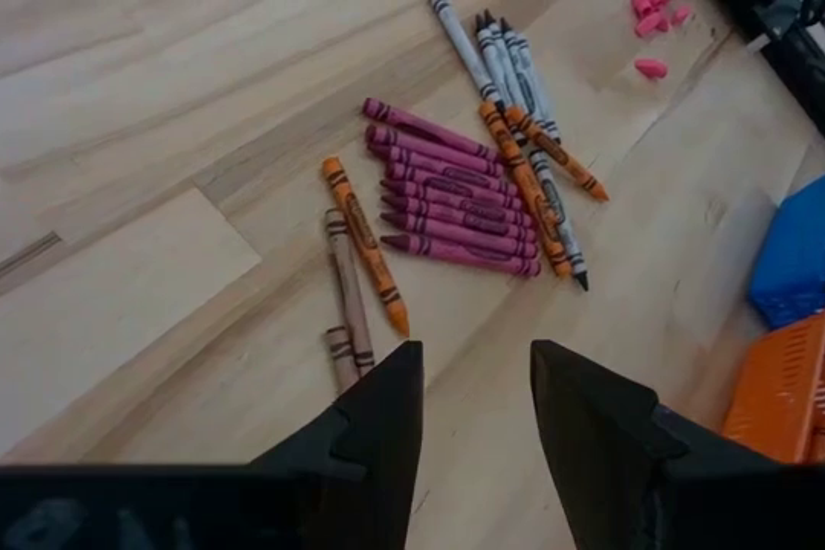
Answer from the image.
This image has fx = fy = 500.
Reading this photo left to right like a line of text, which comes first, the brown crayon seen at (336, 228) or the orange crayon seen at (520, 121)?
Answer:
The brown crayon
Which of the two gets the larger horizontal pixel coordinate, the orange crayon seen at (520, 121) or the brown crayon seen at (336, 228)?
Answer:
The orange crayon
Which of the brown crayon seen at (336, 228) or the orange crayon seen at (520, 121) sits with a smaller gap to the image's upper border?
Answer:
The orange crayon
